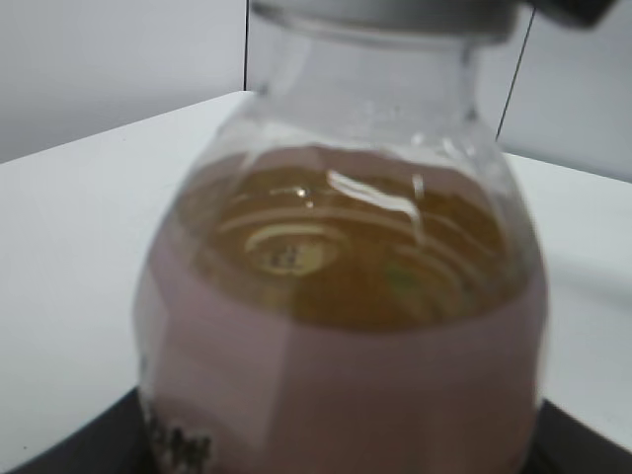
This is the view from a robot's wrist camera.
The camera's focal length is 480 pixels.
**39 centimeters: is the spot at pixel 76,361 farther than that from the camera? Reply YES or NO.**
NO.

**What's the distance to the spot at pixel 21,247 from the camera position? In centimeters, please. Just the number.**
32.5

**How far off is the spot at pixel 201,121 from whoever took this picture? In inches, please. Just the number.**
22.6

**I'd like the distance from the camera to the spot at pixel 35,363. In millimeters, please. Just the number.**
243

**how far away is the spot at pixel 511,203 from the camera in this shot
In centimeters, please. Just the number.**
46.3

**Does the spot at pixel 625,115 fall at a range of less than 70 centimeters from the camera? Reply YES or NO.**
YES.

